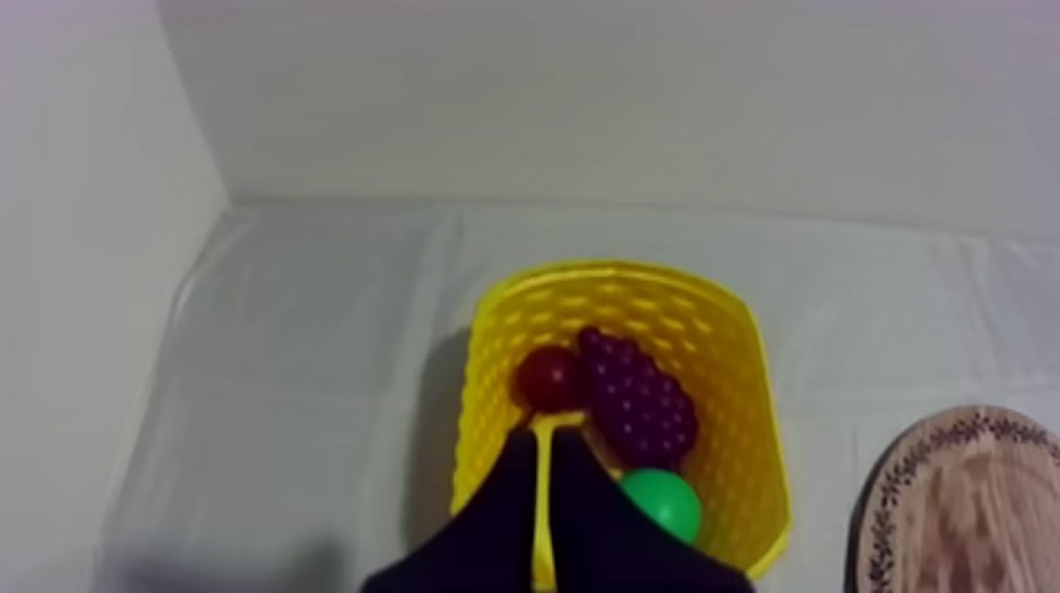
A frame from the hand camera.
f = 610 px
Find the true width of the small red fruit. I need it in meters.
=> 0.052 m
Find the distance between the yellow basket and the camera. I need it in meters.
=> 0.410 m
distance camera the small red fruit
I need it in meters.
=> 0.460 m
